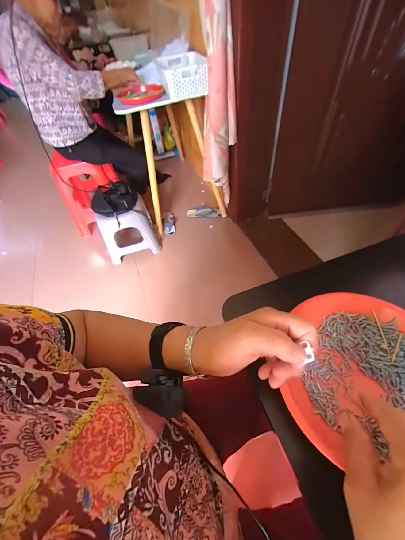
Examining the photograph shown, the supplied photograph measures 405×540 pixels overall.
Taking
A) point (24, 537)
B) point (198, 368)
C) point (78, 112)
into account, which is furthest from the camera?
point (78, 112)

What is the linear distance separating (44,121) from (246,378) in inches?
56.06

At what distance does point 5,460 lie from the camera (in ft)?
0.456

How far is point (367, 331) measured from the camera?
0.983ft

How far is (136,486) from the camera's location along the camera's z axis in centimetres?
17.9

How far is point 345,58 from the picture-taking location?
0.894 metres

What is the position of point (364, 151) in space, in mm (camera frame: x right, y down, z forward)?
(845, -616, 1208)

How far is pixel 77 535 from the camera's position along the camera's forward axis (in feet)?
0.454

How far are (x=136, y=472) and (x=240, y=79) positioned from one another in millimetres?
1161

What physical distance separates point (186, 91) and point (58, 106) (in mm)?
632

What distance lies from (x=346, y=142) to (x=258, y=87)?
0.560 metres

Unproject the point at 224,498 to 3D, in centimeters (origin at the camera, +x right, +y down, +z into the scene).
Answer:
(2.9, 30.7, 31.2)

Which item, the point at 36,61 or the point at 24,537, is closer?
the point at 24,537

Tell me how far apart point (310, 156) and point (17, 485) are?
1503mm

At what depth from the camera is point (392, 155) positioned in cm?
119.9

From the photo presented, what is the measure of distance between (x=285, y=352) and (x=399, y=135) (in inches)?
57.85

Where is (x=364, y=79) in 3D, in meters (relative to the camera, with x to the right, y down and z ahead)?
(0.665, -0.778, 0.951)

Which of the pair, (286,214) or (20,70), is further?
(286,214)

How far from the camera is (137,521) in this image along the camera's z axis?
165mm

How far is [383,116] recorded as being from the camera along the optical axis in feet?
3.511

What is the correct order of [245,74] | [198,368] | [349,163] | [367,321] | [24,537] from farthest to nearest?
[349,163] > [245,74] > [367,321] > [198,368] > [24,537]

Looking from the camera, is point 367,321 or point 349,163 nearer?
point 367,321

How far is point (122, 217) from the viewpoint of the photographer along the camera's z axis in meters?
1.240
